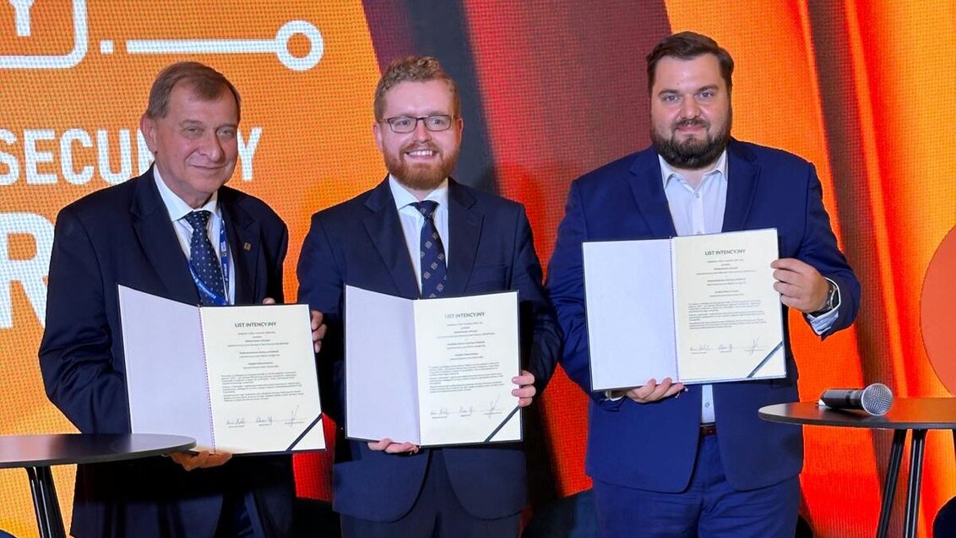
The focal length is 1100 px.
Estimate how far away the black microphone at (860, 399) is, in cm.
255.5
